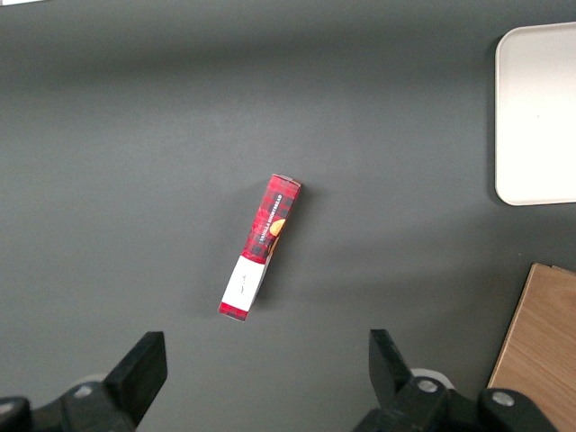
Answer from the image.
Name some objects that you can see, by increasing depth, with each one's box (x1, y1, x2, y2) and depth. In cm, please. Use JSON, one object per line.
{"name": "red plaid box", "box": [219, 175, 302, 321], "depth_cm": 47.8}
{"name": "white plastic tray", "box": [496, 22, 576, 205], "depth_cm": 52.1}

